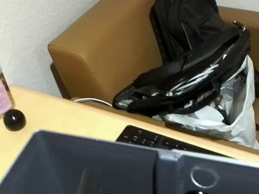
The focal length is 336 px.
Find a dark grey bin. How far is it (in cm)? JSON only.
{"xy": [105, 164], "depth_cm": 25.7}
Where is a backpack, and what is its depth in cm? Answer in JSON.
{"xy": [190, 17], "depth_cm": 100.8}
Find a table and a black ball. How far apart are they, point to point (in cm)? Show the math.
Table: pixel (59, 116), depth ≈ 79.2 cm
Black ball: pixel (13, 120), depth ≈ 75.7 cm
Gap in the image plane ≈ 9.6 cm
Depth gap = 79.2 - 75.7 = 3.5 cm
Straight-line distance = √(gap in the image plane² + depth gap²) = √(9.6² + 3.5²) = 10.2 cm
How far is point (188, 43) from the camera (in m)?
0.980
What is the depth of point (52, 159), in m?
0.274
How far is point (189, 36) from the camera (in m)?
0.982
